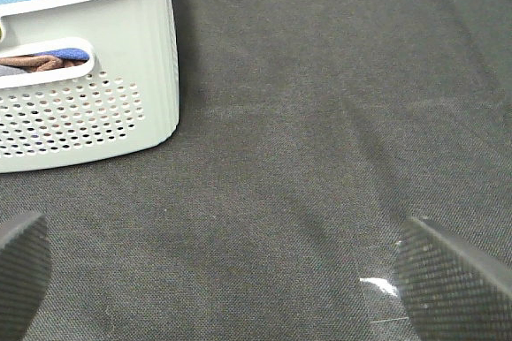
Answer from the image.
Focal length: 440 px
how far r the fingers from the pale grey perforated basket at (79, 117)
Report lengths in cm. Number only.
28.8
